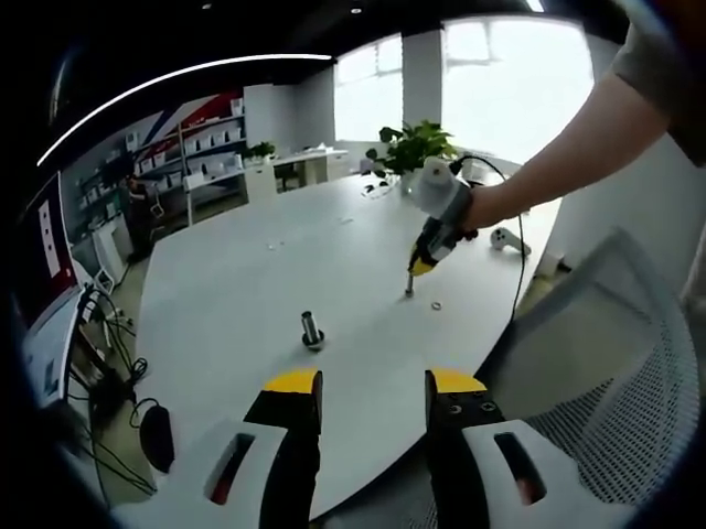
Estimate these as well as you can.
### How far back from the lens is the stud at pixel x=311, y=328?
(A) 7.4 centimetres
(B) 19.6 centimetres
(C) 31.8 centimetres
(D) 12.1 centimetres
(C)

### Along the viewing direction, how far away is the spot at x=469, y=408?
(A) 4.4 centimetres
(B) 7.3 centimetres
(B)

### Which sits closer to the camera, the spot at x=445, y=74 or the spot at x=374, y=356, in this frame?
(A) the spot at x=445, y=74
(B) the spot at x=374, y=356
(B)

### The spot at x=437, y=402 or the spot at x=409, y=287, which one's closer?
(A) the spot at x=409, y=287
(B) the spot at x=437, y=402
(B)

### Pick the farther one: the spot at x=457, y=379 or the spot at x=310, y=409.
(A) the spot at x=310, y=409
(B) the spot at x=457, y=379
(B)

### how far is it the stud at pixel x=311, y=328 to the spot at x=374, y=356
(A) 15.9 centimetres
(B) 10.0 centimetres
(B)

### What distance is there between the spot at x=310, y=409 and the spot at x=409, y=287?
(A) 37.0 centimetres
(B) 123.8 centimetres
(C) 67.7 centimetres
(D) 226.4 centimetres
(A)

